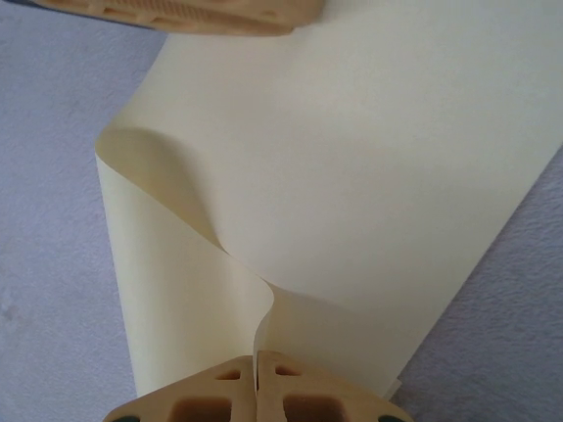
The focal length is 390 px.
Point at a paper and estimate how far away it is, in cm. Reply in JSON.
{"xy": [343, 162], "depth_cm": 8.8}
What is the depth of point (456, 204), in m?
0.078
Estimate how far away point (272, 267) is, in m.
0.095
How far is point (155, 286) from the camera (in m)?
0.106
